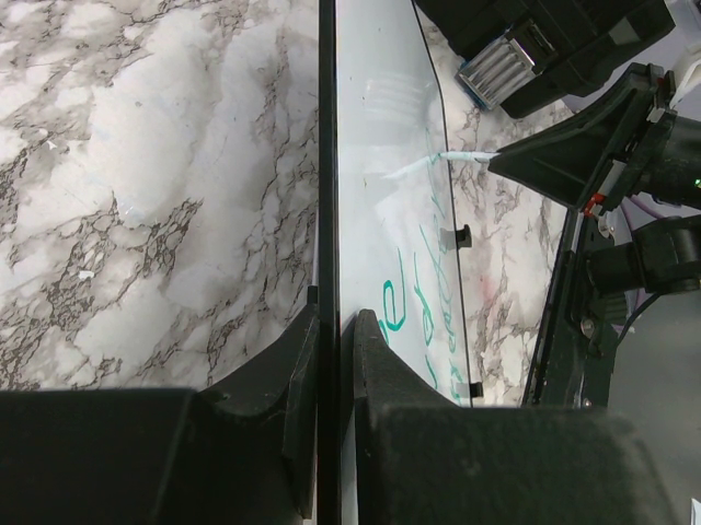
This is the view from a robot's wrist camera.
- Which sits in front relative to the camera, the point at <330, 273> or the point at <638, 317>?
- the point at <330, 273>
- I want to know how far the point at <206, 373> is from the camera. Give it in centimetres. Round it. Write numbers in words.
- twenty-nine centimetres
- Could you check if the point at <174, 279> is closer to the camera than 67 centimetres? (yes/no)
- yes
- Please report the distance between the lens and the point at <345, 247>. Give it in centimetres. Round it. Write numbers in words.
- fourteen centimetres
